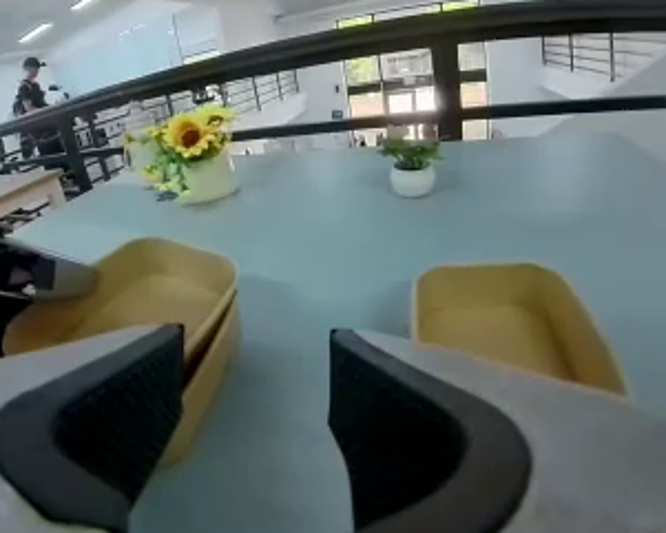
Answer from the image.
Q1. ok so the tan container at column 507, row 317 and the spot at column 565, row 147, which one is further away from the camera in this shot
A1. spot at column 565, row 147

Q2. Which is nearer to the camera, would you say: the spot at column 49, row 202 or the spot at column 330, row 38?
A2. spot at column 330, row 38

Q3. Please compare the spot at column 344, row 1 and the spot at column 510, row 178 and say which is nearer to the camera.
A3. spot at column 510, row 178

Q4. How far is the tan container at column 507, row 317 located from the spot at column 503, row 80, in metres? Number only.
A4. 6.249

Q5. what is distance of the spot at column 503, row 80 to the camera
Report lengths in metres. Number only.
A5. 4.970

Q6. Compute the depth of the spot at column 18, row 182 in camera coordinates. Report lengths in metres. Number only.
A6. 0.915

